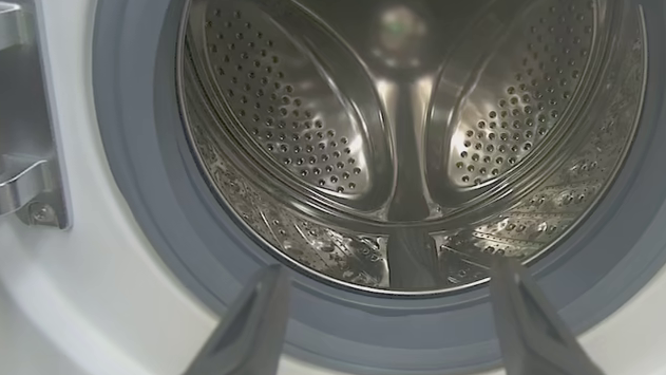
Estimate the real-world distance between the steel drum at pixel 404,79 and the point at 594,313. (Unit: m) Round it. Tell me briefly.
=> 0.36 m
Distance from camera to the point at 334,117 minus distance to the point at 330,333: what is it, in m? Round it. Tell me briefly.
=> 0.29 m behind.
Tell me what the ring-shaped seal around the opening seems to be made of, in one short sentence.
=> It looks like it is made of grey rubber.
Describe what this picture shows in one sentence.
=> Two dark gripper fingers point toward the open front of a white washing machine, with its empty, perforated metal drum visible inside a grey seal.
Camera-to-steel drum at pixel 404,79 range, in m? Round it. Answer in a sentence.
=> The camera is 0.60 m from the steel drum at pixel 404,79.
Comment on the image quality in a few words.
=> Well lit, slightly soft, with shiny reflections.
